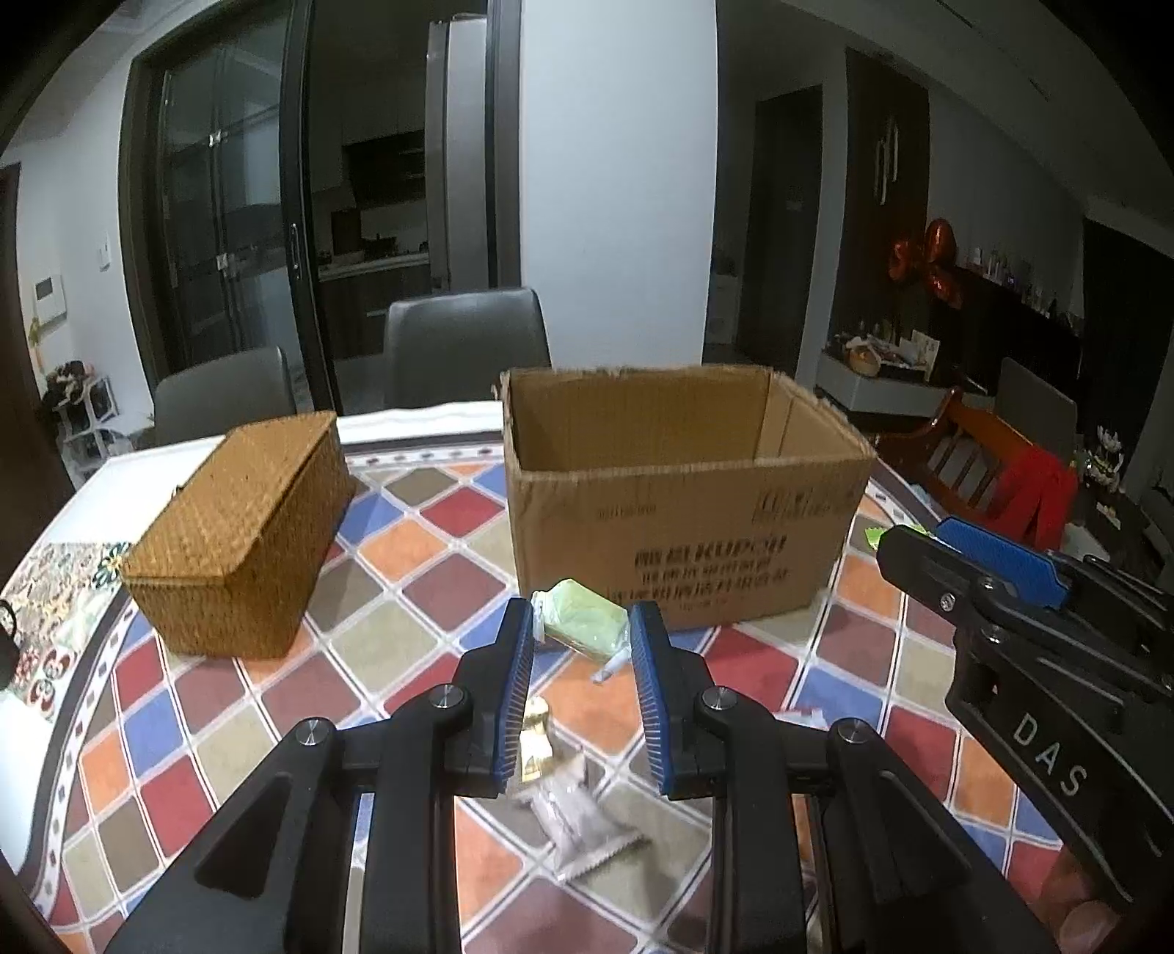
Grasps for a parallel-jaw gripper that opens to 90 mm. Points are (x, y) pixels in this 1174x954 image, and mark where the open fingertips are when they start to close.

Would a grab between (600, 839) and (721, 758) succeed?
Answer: No

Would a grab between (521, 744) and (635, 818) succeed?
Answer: No

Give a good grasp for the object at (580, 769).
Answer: [[528, 842], [614, 796]]

